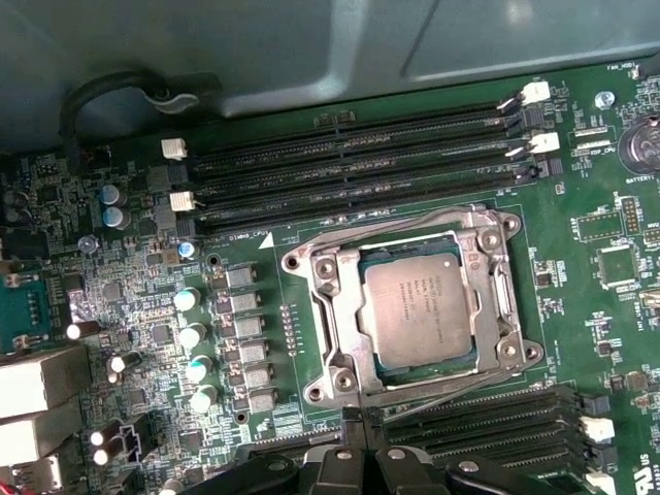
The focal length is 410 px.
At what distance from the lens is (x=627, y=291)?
0.18 m

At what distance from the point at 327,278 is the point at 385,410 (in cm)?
6.1

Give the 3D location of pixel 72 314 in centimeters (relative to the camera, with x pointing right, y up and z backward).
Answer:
(-10.7, -2.5, -16.7)

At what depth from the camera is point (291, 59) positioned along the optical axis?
142 mm

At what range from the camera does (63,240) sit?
16.8cm

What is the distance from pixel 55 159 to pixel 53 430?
107 mm

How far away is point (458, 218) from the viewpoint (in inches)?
6.76

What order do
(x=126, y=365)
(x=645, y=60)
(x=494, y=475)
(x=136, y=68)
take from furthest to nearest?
(x=645, y=60) → (x=126, y=365) → (x=136, y=68) → (x=494, y=475)

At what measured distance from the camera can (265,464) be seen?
3.83 inches

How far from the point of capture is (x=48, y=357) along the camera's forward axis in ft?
0.48

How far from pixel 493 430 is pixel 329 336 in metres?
0.08

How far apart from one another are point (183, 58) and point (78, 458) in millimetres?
159

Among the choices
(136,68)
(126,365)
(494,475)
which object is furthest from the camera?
(126,365)

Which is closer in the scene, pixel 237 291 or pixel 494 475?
pixel 494 475

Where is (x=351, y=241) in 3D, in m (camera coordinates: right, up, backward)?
(0.009, 0.004, -0.169)

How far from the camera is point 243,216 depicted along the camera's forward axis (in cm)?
16.9

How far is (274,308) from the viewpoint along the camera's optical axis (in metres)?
0.17

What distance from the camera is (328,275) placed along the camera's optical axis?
163 mm

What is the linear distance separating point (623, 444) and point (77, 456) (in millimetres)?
230

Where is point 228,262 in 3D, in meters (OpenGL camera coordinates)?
(-0.042, -0.004, -0.170)

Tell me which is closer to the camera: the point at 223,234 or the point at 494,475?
the point at 494,475

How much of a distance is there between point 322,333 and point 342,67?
4.04 inches

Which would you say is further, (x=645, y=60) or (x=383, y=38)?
(x=645, y=60)
